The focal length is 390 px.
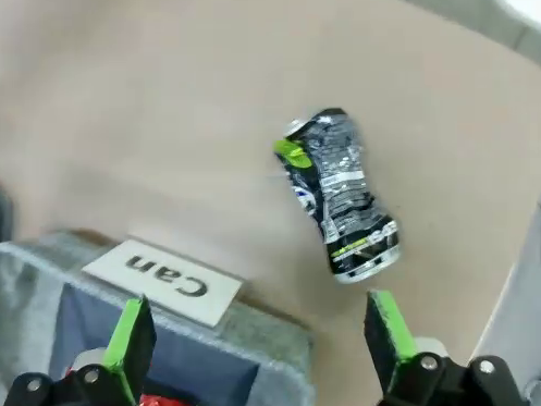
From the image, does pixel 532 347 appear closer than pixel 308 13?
No

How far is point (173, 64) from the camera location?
33.7 cm

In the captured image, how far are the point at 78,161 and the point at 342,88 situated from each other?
9.95 inches

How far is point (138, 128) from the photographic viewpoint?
0.341 meters

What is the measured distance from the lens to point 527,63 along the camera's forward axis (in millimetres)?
302

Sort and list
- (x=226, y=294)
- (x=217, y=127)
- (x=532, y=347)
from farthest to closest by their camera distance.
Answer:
1. (x=532, y=347)
2. (x=217, y=127)
3. (x=226, y=294)

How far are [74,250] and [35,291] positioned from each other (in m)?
0.095

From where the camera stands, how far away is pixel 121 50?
0.342m

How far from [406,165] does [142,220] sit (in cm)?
23.5

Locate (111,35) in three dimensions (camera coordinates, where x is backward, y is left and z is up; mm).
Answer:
(-344, 155, 166)

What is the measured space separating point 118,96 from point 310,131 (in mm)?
189

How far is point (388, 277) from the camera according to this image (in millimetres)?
318

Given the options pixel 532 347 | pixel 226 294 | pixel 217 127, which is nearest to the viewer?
pixel 226 294

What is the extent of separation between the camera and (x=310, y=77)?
1.064ft

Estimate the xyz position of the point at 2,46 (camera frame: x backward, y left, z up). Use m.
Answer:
(-0.359, 0.309, 0.184)

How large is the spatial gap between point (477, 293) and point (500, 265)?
0.033 metres

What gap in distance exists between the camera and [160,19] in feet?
1.110

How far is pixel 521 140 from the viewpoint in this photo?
0.999 ft

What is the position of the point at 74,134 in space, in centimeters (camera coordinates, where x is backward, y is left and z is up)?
(-34.8, 19.0, 6.7)

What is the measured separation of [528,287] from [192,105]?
51.59 inches

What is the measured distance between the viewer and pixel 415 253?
1.036 ft

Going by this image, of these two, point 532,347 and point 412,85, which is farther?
point 532,347
